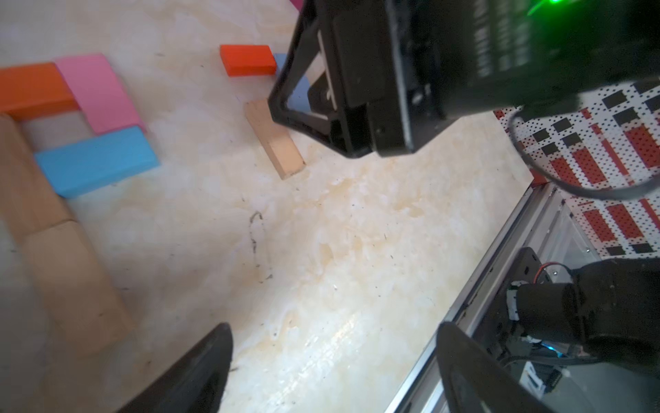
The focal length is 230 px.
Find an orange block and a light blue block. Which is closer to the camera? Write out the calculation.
Orange block: pixel (246, 59), depth: about 23.2 cm
Light blue block: pixel (86, 165), depth: about 15.4 cm
Comparison: 15.4 < 23.2
Closer: light blue block
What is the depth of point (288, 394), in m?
0.179
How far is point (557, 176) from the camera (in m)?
0.464
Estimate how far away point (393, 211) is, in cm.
27.6
